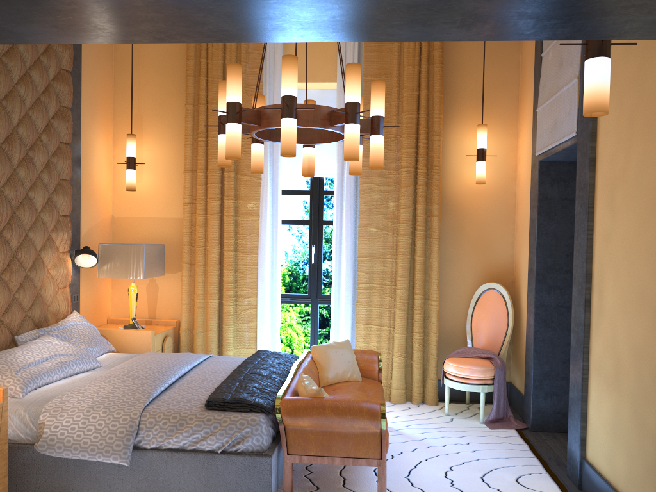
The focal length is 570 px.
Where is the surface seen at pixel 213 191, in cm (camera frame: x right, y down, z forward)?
(-107, -62, 530)

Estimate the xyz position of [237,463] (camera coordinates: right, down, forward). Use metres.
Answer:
(-0.49, 1.10, 3.05)

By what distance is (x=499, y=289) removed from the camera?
512cm

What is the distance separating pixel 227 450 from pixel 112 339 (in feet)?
7.54

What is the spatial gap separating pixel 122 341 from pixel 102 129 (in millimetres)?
2025

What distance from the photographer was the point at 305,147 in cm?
399

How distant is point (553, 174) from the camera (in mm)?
4483

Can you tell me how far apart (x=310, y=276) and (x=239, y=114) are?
2.72 meters

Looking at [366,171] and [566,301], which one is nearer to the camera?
[566,301]

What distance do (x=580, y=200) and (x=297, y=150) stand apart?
292 cm

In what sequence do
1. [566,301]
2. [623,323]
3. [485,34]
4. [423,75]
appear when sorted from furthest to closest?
[423,75], [566,301], [623,323], [485,34]

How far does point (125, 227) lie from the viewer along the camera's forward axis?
5.61 m

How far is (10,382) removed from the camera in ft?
11.0

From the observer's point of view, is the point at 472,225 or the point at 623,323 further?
the point at 472,225

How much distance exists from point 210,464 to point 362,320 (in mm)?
2501

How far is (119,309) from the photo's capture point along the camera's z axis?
5637 mm

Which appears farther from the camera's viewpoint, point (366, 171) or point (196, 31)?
point (366, 171)

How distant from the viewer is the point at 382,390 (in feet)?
14.3

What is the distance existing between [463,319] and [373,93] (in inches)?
105

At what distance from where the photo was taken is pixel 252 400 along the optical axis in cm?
319

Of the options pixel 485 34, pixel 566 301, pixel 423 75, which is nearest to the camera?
pixel 485 34

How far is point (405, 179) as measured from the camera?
5158 millimetres

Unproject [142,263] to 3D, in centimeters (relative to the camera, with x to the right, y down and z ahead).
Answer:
(-160, 5, 489)
